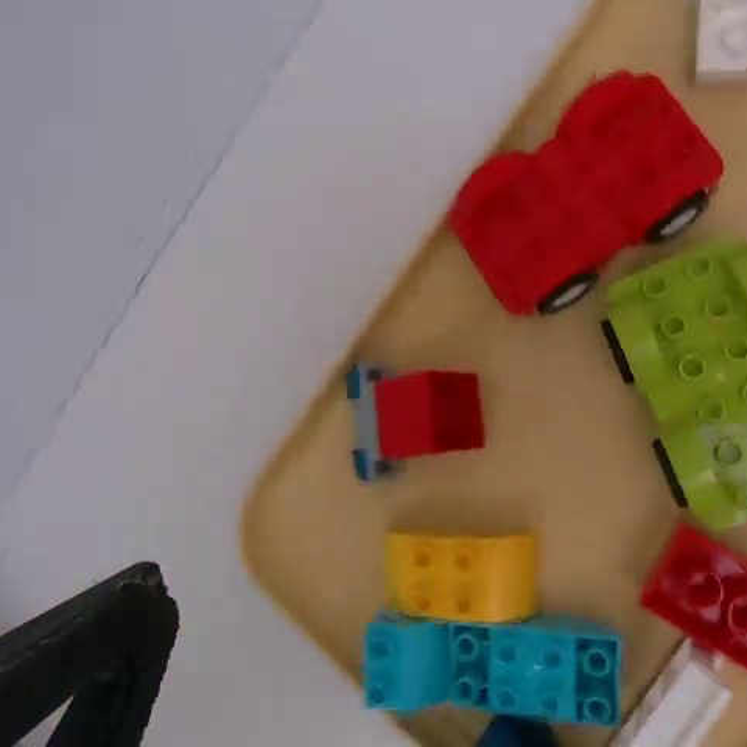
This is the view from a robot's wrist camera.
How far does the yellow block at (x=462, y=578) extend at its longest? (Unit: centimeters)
6.3 cm.

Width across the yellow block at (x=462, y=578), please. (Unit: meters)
0.033 m.

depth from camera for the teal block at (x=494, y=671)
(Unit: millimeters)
234 mm.

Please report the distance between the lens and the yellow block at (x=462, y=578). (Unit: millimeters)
239 mm.

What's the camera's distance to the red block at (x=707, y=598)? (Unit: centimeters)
20.9 cm.

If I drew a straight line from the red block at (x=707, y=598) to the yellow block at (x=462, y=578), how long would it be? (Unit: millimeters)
90 mm.

